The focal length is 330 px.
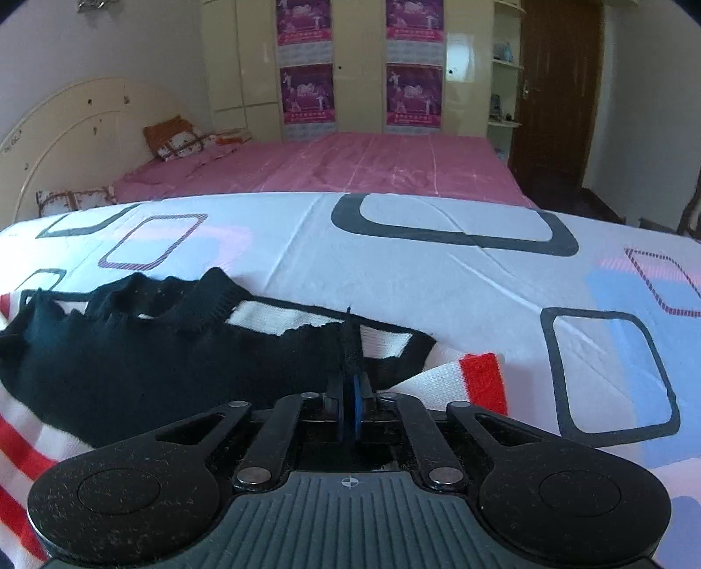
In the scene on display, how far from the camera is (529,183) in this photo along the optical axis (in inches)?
95.01

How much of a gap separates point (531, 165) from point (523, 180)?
0.653 ft

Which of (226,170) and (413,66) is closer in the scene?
(226,170)

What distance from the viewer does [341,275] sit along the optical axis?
9.49 inches

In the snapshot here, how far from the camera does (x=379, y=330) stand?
0.624 feet

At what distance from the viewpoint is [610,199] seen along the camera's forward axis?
2.069 meters

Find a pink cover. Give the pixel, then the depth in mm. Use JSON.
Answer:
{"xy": [351, 162], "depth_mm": 1190}

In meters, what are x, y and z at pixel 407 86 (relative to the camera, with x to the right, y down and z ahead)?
(0.374, -1.466, 1.841)

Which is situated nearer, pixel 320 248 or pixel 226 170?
pixel 320 248

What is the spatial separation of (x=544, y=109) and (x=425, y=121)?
119.3 cm

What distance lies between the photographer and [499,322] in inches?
7.86

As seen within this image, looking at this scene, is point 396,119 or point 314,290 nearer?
point 314,290

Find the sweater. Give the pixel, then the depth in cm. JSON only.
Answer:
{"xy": [132, 350], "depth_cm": 17.7}

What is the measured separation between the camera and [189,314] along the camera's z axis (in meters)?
0.200

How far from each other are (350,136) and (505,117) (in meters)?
1.532

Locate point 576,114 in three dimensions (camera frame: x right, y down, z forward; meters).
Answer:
(1.975, -1.657, 2.008)

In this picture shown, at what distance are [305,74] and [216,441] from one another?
7.977ft

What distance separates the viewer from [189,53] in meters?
1.578

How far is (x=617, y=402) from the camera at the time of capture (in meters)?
0.142
